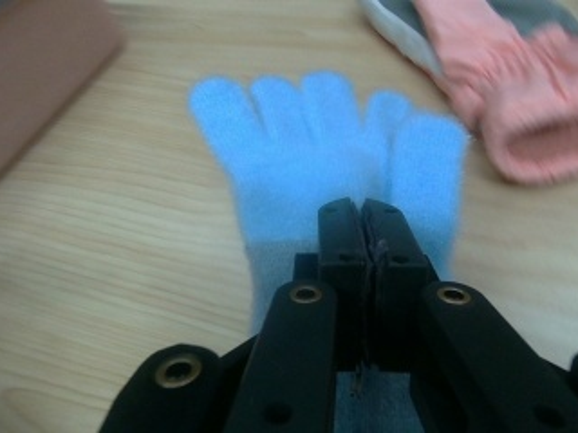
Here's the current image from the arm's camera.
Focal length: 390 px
(1) Does the camera see the spot at pixel (488, 188) at a greater distance than the spot at pixel (401, 309)? True or false?
Solution: true
(2) Does the camera see the spot at pixel (568, 67) at a greater distance than the spot at pixel (15, 224)? True or false?
Solution: false
(3) Does the camera see the spot at pixel (156, 18) at a greater distance than the spot at pixel (143, 210)? True or false?
Solution: true
(4) What is the depth value of the spot at pixel (550, 188), in centimetres? Reply in plain English.
Solution: The range from the camera to the spot at pixel (550, 188) is 18.6cm.
(5) How far is the spot at pixel (568, 67) located from the spot at pixel (550, 188), in centimetres? Reply in plain English.
Solution: The direct distance between the spot at pixel (568, 67) and the spot at pixel (550, 188) works out to 5.7cm.
